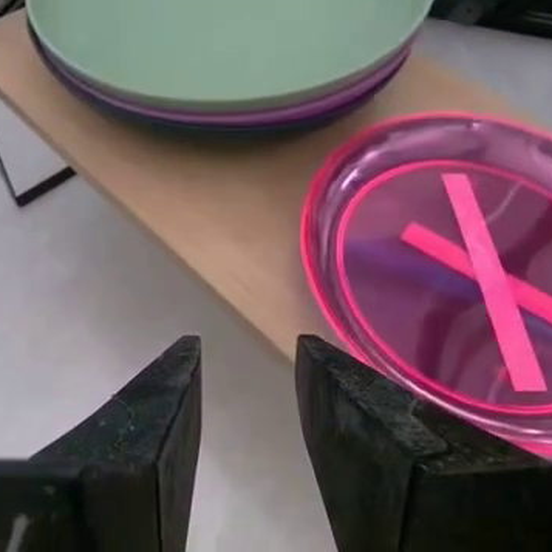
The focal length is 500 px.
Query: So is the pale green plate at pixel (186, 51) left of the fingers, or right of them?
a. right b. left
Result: b. left
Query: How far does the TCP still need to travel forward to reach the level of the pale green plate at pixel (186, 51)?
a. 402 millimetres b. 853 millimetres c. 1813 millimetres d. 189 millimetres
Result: d. 189 millimetres
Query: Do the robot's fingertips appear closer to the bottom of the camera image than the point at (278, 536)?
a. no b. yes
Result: a. no
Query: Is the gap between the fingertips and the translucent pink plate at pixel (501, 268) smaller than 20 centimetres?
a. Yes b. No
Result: a. Yes
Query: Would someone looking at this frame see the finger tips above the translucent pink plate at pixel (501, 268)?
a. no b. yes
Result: a. no
